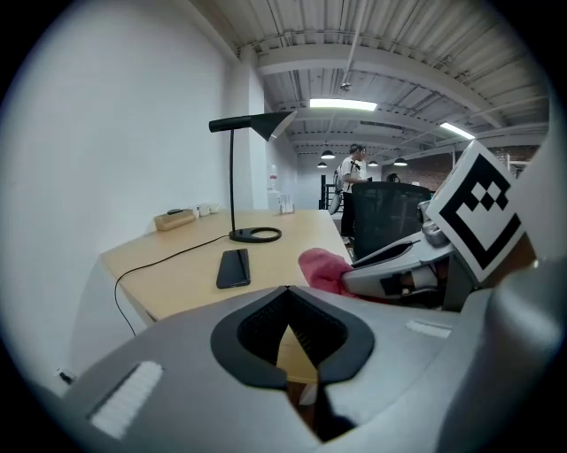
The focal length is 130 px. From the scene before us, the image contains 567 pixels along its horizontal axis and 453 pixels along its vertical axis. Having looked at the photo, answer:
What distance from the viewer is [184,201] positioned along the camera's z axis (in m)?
0.851

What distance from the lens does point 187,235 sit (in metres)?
0.547

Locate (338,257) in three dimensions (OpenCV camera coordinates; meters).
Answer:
(0.074, 0.045, 0.169)

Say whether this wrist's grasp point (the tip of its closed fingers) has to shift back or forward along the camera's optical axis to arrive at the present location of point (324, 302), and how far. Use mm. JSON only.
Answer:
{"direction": "back", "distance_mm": 31}

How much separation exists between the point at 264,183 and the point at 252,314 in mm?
1771

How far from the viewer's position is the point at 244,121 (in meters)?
0.395

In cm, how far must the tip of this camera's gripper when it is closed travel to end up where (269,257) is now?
27.3

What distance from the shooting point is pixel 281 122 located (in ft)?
1.237

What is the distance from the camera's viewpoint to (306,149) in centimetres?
465.8

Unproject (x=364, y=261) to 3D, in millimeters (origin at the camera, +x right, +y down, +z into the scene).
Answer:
(108, 50, 161)

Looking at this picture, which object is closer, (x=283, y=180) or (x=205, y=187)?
(x=205, y=187)

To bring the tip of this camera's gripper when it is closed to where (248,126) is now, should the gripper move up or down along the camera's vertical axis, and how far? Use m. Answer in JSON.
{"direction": "up", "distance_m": 0.406}

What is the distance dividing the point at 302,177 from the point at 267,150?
264.3 centimetres

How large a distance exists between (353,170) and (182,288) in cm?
221.0

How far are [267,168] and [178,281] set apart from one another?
84.24 inches

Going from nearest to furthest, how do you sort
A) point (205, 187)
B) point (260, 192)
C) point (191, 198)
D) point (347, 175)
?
1. point (191, 198)
2. point (205, 187)
3. point (260, 192)
4. point (347, 175)

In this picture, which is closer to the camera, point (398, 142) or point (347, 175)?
point (347, 175)

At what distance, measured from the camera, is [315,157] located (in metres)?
4.639

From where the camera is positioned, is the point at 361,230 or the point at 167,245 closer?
the point at 167,245

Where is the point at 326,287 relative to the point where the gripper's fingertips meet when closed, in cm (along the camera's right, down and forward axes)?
(4.7, 2.7, 4.9)

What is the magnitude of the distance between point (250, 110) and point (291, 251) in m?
1.594

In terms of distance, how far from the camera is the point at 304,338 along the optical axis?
8.4 centimetres

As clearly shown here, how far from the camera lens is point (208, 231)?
0.607 m

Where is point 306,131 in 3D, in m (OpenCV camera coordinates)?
(0.766, -3.230, 4.052)

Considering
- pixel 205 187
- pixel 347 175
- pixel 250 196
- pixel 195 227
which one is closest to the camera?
pixel 195 227

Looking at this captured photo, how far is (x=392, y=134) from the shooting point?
2901mm

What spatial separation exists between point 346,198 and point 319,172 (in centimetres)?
318.3
